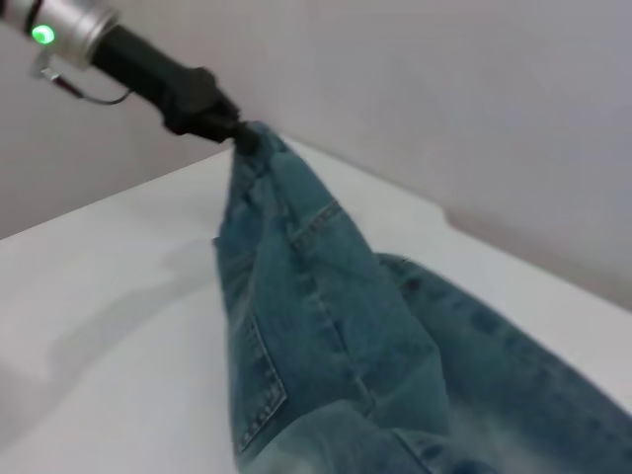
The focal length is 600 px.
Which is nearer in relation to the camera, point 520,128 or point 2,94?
point 520,128

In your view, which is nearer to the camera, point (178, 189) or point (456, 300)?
point (456, 300)

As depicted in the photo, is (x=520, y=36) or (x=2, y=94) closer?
(x=520, y=36)

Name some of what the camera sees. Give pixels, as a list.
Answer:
- shorts (326, 327)

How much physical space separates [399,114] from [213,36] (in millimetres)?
435

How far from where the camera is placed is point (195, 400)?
494 mm

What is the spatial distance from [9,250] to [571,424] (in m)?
0.688

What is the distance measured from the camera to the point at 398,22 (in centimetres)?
59.9

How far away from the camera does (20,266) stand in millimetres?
735

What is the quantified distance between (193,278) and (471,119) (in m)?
0.334

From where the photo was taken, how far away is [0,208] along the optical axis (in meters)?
1.108

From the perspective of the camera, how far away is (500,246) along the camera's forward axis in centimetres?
62.3

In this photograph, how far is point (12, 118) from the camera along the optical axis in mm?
1065

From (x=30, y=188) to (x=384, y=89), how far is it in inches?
30.78

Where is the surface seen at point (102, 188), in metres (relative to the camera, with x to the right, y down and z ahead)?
(-0.462, -0.106, 1.262)

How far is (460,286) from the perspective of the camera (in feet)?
1.837

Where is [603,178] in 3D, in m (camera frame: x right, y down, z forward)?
(0.225, -0.048, 0.483)

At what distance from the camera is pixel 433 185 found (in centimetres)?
67.2
